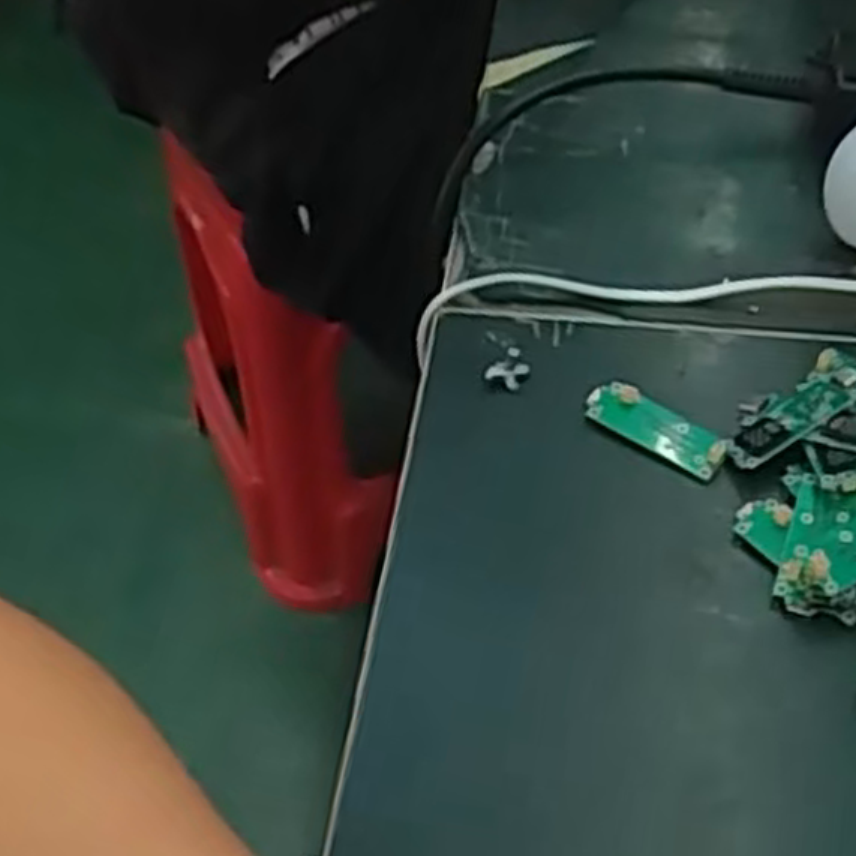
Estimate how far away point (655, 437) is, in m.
0.384
